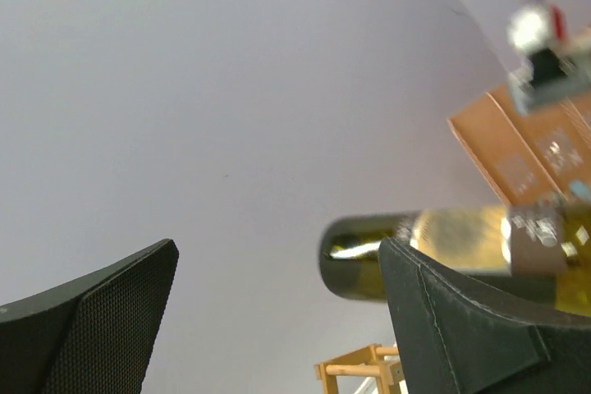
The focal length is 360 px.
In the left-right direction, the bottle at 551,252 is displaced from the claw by 6 inches to the right.
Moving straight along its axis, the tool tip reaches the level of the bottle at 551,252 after 1 inch.
